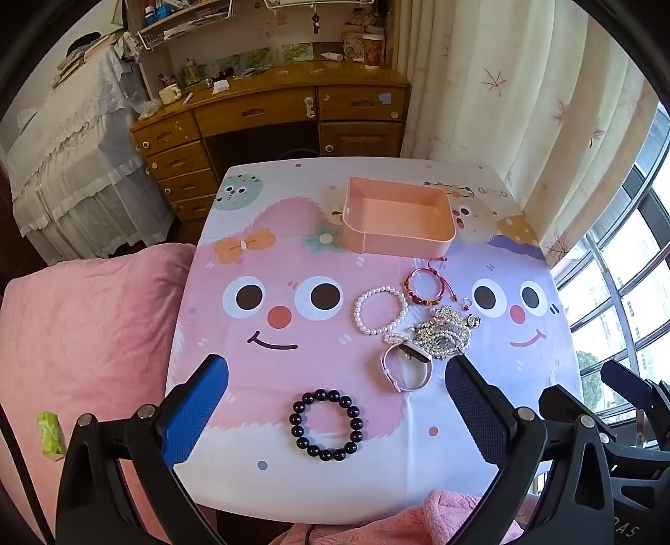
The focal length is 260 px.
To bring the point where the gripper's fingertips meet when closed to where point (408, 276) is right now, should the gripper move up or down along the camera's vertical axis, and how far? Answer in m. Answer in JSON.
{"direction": "up", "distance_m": 0.047}

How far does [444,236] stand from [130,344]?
700mm

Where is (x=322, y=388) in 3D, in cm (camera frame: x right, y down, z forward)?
(-1.4, 12.8, 30.0)

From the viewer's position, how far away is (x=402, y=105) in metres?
0.789

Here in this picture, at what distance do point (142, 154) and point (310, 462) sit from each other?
132.0 cm

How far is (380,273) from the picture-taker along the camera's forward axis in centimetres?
37.8

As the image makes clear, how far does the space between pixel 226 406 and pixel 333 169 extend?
48.0cm

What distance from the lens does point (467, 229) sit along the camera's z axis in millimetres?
420

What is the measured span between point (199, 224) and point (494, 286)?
4.540ft

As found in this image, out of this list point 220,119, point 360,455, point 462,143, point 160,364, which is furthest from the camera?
point 220,119

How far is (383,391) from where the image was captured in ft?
0.968

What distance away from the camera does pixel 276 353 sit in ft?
1.061

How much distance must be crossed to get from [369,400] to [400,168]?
463 millimetres

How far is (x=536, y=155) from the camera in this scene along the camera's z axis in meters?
0.342

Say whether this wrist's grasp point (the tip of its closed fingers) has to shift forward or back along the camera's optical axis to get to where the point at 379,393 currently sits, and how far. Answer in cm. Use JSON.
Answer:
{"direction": "forward", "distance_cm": 16.3}

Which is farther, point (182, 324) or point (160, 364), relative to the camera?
point (160, 364)

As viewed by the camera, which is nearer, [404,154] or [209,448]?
[209,448]

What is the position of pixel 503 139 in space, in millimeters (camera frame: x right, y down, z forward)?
(402, -343, 439)

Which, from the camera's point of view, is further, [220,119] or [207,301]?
[220,119]

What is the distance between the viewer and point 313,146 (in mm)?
990

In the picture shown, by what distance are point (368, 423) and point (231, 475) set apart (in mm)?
190

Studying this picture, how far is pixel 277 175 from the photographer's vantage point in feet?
1.662

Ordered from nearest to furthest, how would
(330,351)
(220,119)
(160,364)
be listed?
(330,351)
(160,364)
(220,119)

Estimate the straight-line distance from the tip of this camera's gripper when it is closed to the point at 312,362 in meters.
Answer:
0.199

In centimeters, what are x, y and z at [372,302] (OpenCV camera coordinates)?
(5.3, 2.5, 35.5)

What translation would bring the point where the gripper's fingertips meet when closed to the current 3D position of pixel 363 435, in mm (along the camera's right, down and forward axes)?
(35, 144, 137)

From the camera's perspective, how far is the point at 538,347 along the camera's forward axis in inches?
11.94
